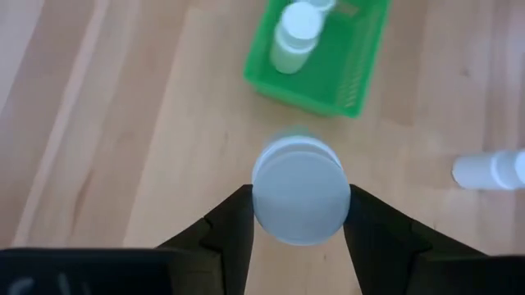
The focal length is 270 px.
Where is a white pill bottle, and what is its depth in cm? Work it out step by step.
Pixel: (299, 199)
Edge pixels: (301, 135), (301, 245)
Size in the image = 245 - 135 = 110 px
Physical size ≈ 3.9 cm
Distance from the camera = focal length × physical size / size in the image = 270 × 3.9 / 110 = 9.6 cm
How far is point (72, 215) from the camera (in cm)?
25.2
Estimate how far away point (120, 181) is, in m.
0.262
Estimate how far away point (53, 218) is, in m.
0.249
